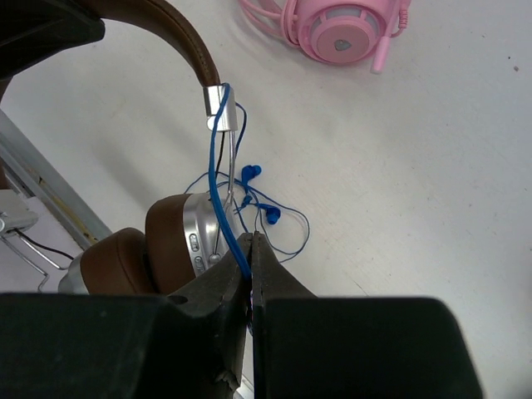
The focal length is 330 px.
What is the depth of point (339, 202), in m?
0.371
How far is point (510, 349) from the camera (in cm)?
35.0
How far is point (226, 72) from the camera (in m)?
0.390
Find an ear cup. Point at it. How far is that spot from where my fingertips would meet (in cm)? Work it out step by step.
Where the fingertips would meet: at (252, 240), depth ≈ 14.9 cm
Ear cup: at (172, 270), depth ≈ 17.7 cm
Ahead = object depth - fingertip depth = 17.7 - 14.9 = 2.8 cm
Right of the fingertips ≈ -4.5 cm
Down from the fingertips ≈ 2.0 cm
Total distance = sqrt(ahead^2 + right^2 + down^2) = sqrt(2.8^2 + (-4.5)^2 + 2.0^2) = 5.7 cm
